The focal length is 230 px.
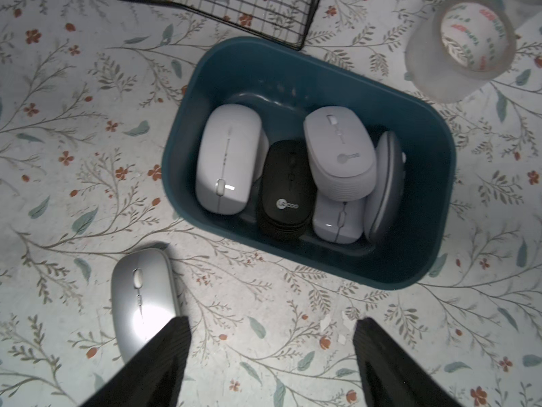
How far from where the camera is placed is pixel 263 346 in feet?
0.779

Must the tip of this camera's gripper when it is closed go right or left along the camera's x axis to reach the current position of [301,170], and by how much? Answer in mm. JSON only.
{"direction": "right", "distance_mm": 28}

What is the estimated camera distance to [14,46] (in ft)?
0.824

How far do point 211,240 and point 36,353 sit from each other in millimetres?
189

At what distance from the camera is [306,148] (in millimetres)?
242

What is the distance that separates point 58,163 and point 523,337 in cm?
54.3

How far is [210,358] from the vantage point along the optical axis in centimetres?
23.3

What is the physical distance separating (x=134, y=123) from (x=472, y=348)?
17.31 inches

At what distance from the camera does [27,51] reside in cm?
25.2

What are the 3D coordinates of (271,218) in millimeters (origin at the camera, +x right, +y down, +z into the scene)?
(1, 14, 220)

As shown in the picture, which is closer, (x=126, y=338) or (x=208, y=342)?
(x=126, y=338)

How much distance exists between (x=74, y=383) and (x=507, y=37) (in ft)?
1.828

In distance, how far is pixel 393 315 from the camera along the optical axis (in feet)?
0.818

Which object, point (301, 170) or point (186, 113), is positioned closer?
point (186, 113)

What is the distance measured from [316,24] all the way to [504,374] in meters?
0.433

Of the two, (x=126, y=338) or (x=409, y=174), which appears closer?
(x=126, y=338)

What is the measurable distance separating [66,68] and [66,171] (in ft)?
0.354

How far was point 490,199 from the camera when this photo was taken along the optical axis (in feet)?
0.885

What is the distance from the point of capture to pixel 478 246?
26.3 centimetres

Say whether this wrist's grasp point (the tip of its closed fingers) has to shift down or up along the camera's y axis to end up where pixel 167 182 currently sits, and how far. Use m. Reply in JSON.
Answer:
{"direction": "up", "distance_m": 0.065}

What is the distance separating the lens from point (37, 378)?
0.730 ft

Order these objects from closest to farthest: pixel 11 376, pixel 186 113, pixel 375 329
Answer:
pixel 375 329
pixel 186 113
pixel 11 376

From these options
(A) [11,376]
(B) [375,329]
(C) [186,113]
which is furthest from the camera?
(A) [11,376]

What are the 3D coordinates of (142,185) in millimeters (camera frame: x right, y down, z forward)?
(-136, -18, 246)

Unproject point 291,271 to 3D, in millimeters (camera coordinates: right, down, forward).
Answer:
(22, 68, 247)

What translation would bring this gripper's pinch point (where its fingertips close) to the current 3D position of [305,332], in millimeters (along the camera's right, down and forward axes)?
(34, 78, 146)

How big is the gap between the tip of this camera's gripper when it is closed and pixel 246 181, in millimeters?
148
